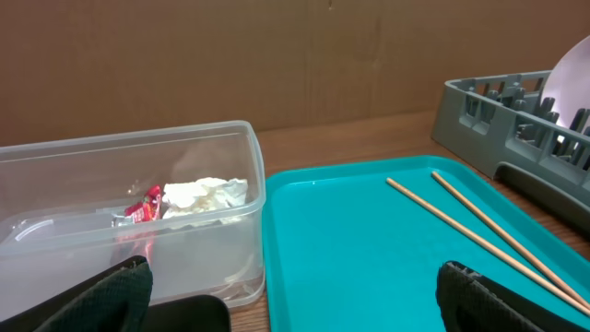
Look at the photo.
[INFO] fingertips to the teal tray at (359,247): 25.1 centimeters.
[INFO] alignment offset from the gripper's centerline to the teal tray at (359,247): Right by 7.0 centimeters and down by 15.2 centimeters.
